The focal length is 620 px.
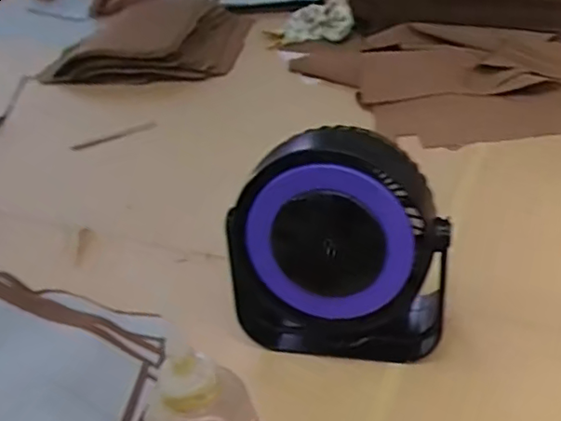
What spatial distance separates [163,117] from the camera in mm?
859

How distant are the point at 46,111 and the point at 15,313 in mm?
566

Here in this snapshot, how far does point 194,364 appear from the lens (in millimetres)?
312

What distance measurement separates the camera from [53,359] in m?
0.40

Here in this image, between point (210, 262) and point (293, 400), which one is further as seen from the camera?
point (210, 262)

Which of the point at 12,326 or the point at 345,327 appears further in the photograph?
the point at 345,327

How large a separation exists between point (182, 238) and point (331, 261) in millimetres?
330

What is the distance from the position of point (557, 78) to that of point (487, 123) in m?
0.12

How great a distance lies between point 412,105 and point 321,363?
1.291 ft

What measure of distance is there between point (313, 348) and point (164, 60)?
60.6 centimetres

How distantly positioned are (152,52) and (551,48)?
566 mm

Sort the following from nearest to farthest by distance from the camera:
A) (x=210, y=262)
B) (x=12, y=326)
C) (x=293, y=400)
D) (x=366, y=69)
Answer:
(x=12, y=326) → (x=293, y=400) → (x=210, y=262) → (x=366, y=69)

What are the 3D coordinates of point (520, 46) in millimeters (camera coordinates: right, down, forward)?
(316, -216, 808)

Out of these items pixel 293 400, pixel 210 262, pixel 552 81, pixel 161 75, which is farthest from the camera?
pixel 161 75

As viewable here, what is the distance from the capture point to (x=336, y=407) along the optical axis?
43.0 cm

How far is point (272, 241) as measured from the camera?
16.59 inches

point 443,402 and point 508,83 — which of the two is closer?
point 443,402

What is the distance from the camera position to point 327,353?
47.1 centimetres

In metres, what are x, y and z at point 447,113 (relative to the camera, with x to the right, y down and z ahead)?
(0.197, -0.115, 0.727)

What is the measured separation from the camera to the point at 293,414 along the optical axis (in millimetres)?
430

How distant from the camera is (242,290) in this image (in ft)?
1.53

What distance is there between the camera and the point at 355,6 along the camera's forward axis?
953 mm

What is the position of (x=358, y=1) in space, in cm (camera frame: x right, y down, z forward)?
(12.0, -31.9, 95.2)
